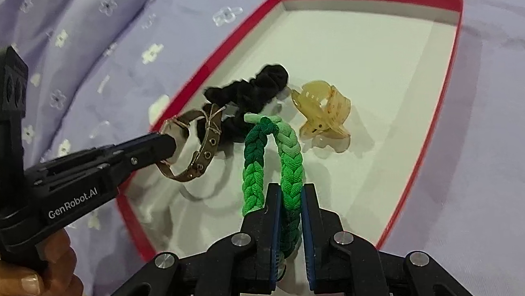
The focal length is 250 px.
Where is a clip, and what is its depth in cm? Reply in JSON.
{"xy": [326, 119], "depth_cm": 14.5}
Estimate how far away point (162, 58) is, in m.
0.319
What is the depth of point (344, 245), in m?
0.073
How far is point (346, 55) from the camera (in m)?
0.198
